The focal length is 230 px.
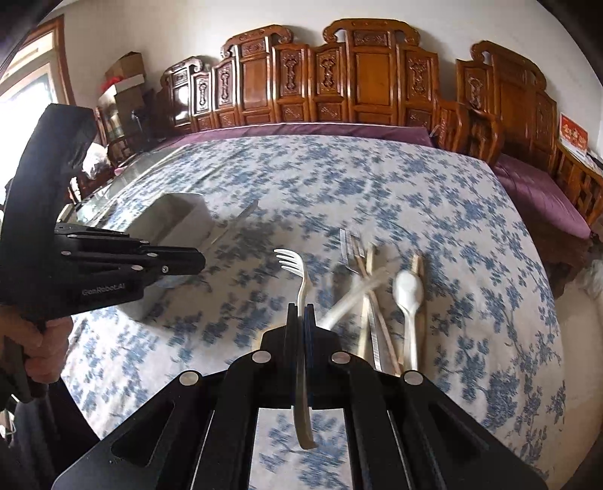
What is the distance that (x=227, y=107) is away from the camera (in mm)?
1280

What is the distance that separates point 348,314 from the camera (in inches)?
8.85

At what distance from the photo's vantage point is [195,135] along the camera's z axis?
4.401 ft

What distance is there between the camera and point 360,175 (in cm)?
41.8

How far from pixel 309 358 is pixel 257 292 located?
0.182m

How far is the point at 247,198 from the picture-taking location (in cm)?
40.2

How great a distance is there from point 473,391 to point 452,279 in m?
0.136

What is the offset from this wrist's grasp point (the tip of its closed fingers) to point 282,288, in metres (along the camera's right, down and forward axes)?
(-0.021, 0.001, 0.128)

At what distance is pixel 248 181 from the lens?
44.9 cm

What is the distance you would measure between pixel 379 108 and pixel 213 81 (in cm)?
113.0

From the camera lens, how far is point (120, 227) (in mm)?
415

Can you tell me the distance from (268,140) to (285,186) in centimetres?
31.0

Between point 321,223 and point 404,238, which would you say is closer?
point 404,238

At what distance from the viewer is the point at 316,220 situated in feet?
1.096

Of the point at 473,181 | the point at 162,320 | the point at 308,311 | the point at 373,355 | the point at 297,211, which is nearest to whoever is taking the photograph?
the point at 308,311

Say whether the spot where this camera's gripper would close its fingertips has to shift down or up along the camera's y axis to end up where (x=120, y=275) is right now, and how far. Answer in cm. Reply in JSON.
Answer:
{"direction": "up", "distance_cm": 2.6}

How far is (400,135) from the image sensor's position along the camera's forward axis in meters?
0.875

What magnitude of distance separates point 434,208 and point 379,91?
0.989 meters

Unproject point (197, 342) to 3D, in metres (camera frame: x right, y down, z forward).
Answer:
(-0.110, 0.094, 0.218)

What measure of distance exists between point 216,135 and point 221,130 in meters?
0.105

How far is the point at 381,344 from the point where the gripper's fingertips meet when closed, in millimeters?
112

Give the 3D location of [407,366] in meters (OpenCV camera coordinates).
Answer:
(0.095, 0.098, 0.172)

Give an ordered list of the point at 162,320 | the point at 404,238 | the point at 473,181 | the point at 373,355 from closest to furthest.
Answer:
the point at 373,355 → the point at 162,320 → the point at 404,238 → the point at 473,181

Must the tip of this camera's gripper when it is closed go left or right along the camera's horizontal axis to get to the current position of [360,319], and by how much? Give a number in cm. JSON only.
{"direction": "right", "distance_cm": 5.9}

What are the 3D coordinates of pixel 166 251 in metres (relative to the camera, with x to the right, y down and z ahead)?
(-0.096, -0.002, 0.147)

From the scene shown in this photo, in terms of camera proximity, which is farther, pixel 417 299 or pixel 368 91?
pixel 368 91

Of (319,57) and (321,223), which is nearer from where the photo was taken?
(321,223)
